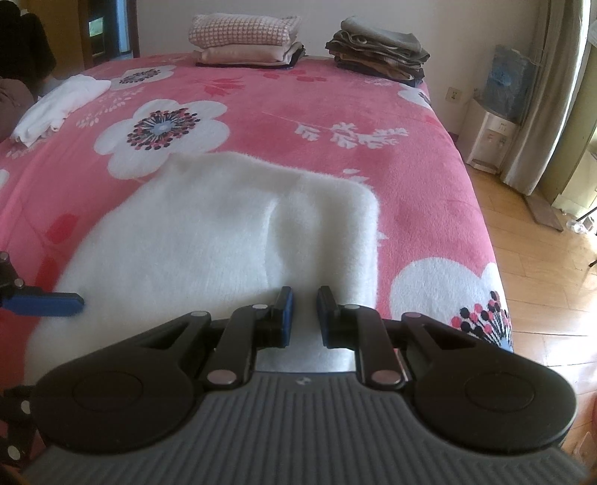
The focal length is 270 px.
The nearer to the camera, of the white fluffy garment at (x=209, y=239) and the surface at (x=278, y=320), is the surface at (x=278, y=320).
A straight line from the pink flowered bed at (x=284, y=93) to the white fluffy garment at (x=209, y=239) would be 17.6 inches long.
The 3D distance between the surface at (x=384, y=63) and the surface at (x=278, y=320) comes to 29.4 inches.
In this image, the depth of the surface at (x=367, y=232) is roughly 6.3 inches.
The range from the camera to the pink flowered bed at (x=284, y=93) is 20.0 inches.
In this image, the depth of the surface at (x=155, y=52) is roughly 61.4 inches.
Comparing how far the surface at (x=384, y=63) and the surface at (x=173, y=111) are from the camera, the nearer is the surface at (x=173, y=111).
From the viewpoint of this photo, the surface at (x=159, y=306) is 4.9 inches away.
